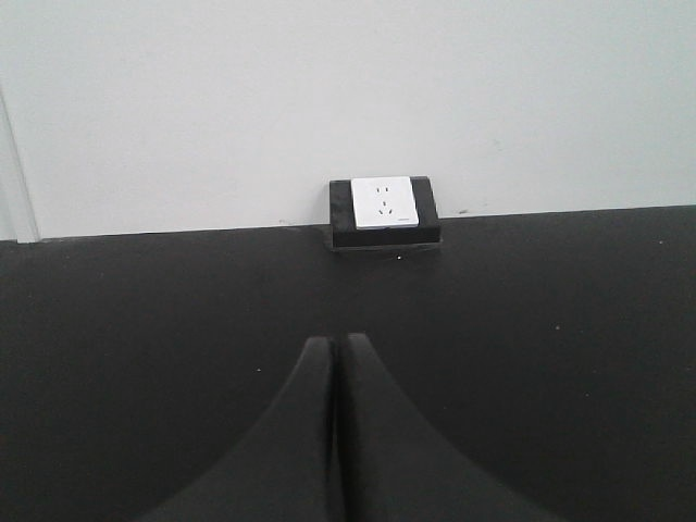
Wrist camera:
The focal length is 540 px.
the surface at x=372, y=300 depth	591 mm
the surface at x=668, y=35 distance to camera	714 mm
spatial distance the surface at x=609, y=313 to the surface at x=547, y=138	306 mm
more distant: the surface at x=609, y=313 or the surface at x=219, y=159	the surface at x=219, y=159
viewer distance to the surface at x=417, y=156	766 mm
